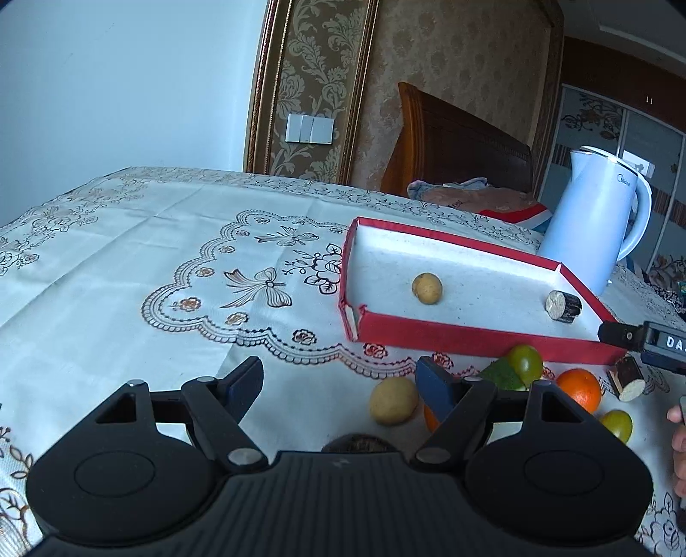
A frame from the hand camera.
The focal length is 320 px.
The depth of pixel column 534, row 216 exceeds that of pixel column 287, row 474 by 1453 mm.
The depth of pixel column 282, row 24 exceeds that of pixel column 308, row 381 by 479 mm.
The depth of pixel column 346, row 154 exceeds that of pixel column 173, row 257 by 781 mm.
The z-distance from the camera to pixel column 410, row 196 is 1197 mm.
